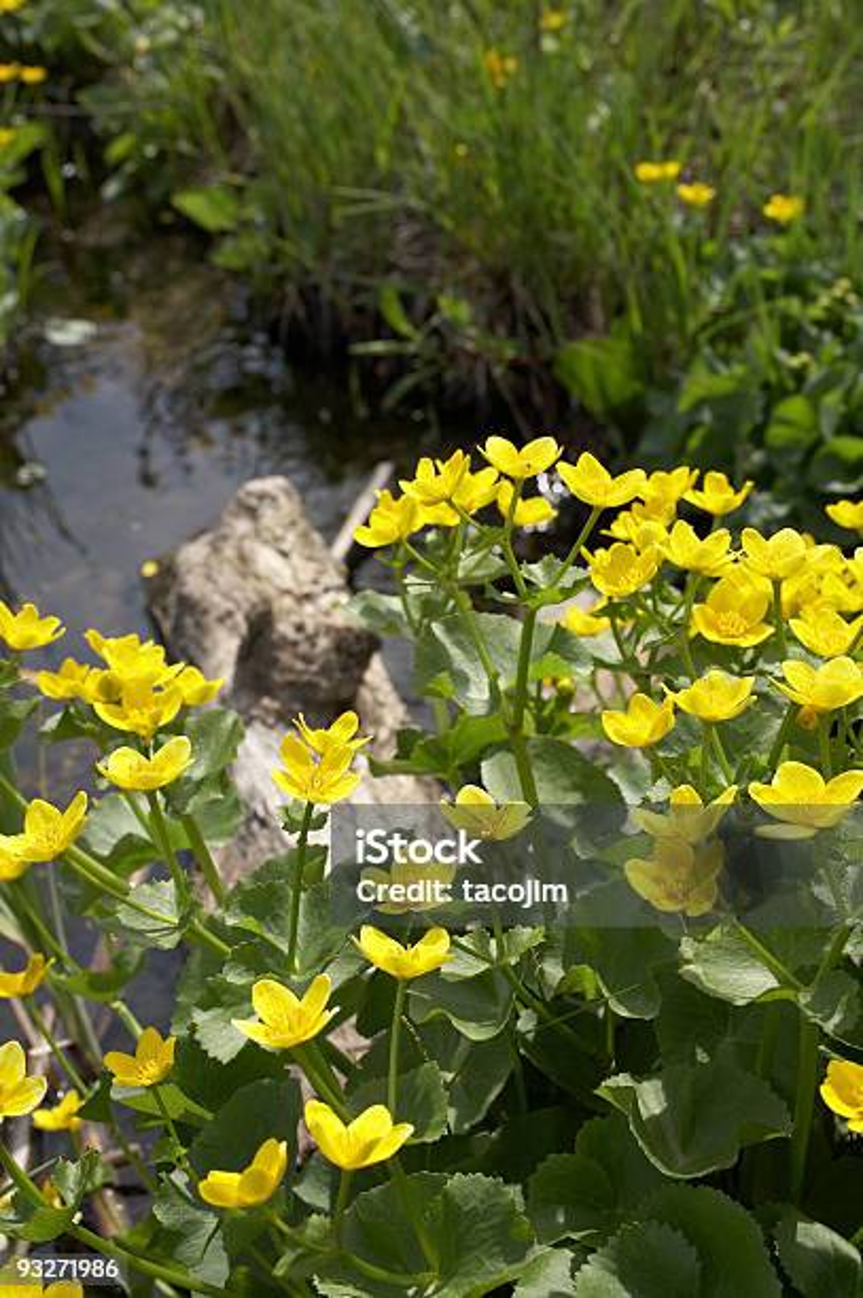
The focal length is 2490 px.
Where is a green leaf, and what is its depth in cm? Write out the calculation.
Location: (698, 1114)
Edge pixels: (599, 1093), (789, 1118)
Apparent size = sqrt((789 - 599)^2 + (1118 - 1093)^2) = 192 px
Real size ≈ 7.8 cm
Depth = focal length * real size / apparent size = 2490 * 7.8 / 192 = 101.2 cm
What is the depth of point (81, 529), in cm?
256.3
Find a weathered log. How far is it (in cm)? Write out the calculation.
Location: (276, 647)
Edge pixels: (230, 503), (357, 800)
Apparent size = sqrt((357 - 230)^2 + (800 - 503)^2) = 323 px
Real size ≈ 24.2 cm
Depth = focal length * real size / apparent size = 2490 * 24.2 / 323 = 186.6 cm
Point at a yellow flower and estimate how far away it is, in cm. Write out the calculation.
Location: (357, 1135)
Edge pixels: (306, 1125), (406, 1139)
Apparent size = sqrt((406 - 306)^2 + (1139 - 1125)^2) = 101 px
Real size ≈ 3.6 cm
Depth = focal length * real size / apparent size = 2490 * 3.6 / 101 = 88.8 cm
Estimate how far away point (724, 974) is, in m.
0.981
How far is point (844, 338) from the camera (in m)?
2.181
